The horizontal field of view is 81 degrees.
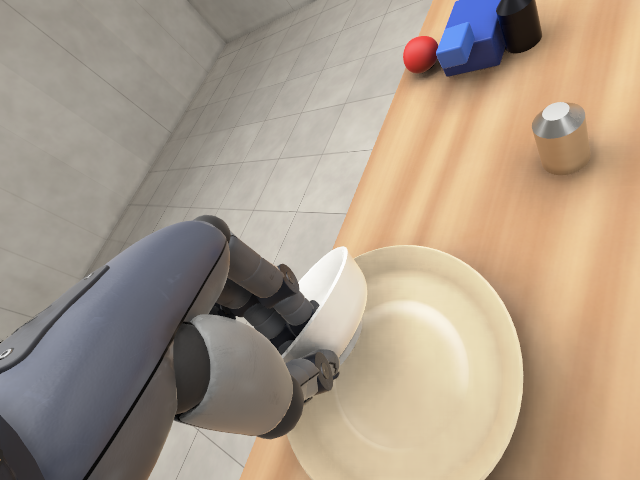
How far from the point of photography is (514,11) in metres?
0.297

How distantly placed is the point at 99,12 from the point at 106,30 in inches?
4.90

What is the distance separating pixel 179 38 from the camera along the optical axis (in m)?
3.329

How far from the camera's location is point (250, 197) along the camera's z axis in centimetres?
205.4

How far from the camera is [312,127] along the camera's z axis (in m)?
2.026

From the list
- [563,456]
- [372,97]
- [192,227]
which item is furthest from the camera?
[372,97]

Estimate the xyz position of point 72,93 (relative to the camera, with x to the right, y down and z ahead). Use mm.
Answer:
(-1834, -1086, 2775)

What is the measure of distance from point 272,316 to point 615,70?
0.293 metres

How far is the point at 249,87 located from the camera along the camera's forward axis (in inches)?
110.44

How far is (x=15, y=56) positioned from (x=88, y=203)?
1.058 meters

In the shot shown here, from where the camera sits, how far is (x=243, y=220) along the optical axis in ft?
6.512

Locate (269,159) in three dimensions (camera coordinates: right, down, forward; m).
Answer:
(-0.287, -0.458, 2.130)

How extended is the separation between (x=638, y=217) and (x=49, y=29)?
3.530 m

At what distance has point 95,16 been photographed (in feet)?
9.330

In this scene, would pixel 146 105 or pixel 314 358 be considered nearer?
pixel 314 358

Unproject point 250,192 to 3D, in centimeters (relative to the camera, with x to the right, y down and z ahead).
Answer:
(-38.6, -26.4, 207.9)

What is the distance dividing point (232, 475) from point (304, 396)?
4.527ft

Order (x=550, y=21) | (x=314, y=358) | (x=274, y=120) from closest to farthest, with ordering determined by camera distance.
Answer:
(x=314, y=358) < (x=550, y=21) < (x=274, y=120)

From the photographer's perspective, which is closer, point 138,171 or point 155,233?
point 155,233

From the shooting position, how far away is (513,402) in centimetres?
18.3

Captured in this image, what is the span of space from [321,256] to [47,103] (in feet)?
8.170

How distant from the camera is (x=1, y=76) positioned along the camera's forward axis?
2.478 meters
